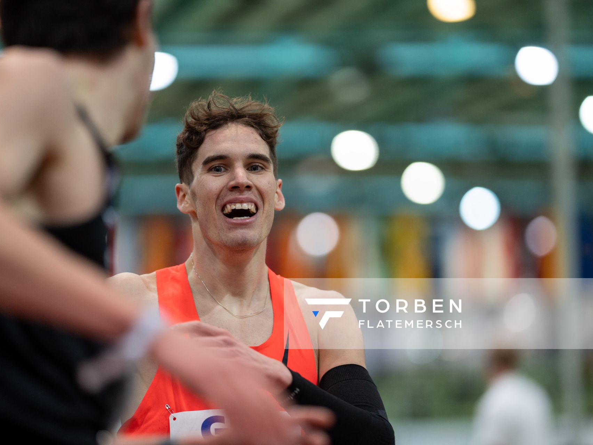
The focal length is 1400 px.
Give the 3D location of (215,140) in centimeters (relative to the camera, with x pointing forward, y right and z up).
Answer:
(526, -30, 31)

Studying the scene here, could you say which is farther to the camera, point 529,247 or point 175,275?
point 529,247

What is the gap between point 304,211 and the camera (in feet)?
68.1

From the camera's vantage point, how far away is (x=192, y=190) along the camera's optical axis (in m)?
5.32

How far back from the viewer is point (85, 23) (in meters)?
2.17

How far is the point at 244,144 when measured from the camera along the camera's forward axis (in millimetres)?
5225

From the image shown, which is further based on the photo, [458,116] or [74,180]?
[458,116]

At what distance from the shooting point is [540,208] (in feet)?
64.4

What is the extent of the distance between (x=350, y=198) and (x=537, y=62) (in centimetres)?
536

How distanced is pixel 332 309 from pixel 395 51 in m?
11.8

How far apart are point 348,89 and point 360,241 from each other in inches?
90.6

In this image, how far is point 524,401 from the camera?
10.5 meters

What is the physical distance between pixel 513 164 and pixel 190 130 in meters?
14.0

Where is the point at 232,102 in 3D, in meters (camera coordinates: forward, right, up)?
(5.53, -0.25, 0.47)

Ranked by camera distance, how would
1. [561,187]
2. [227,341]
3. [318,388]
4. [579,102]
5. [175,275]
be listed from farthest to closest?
[579,102]
[561,187]
[175,275]
[318,388]
[227,341]

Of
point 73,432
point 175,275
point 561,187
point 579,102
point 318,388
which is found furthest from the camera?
point 579,102

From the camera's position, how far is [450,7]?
47.8 ft

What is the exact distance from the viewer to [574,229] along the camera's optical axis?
13.4 metres

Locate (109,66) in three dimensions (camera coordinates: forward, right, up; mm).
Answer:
(2230, -298, 249)

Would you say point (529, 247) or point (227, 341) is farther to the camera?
point (529, 247)

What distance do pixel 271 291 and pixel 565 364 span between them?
26.6 ft

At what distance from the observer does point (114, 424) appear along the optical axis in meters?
2.52

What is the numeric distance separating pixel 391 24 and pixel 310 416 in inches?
555
